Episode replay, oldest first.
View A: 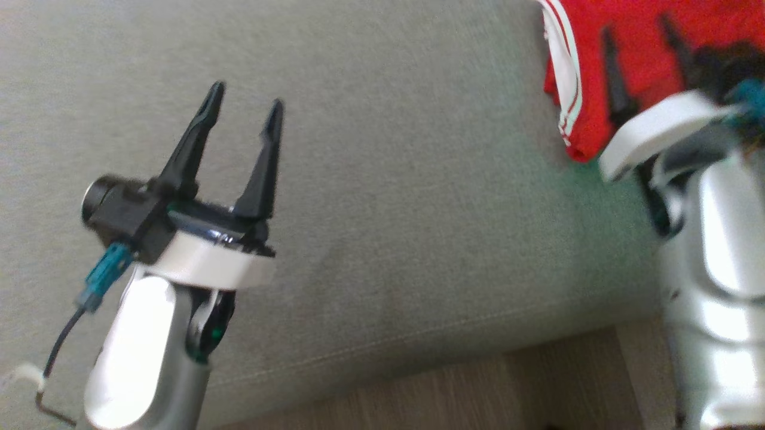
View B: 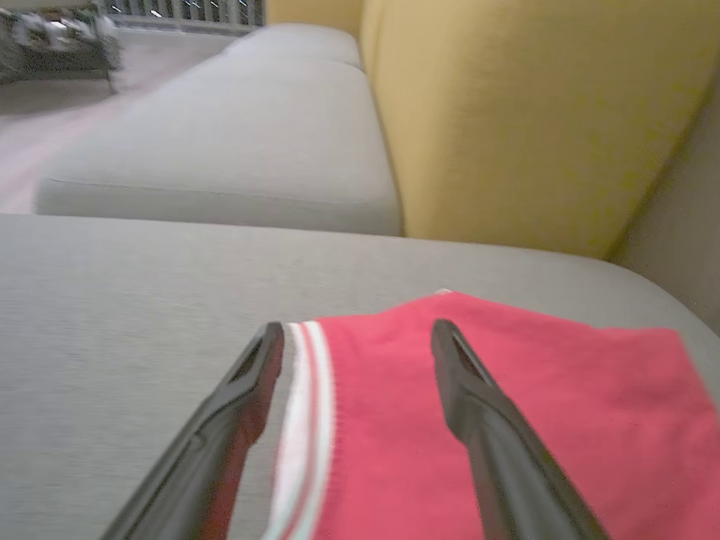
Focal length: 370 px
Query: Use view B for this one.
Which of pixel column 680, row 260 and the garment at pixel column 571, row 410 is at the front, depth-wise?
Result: the garment at pixel column 571, row 410
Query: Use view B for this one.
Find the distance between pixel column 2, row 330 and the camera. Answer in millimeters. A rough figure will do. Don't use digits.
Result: two hundred thirty-three millimetres
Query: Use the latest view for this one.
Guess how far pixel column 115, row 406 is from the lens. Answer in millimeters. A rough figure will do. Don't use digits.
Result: two hundred three millimetres
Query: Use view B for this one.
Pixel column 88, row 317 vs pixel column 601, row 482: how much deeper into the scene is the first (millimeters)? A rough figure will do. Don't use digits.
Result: one hundred one millimetres
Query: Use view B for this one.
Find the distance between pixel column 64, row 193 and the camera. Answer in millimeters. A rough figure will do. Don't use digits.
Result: five hundred three millimetres
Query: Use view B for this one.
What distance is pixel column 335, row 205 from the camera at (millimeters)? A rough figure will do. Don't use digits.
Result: five hundred thirty millimetres
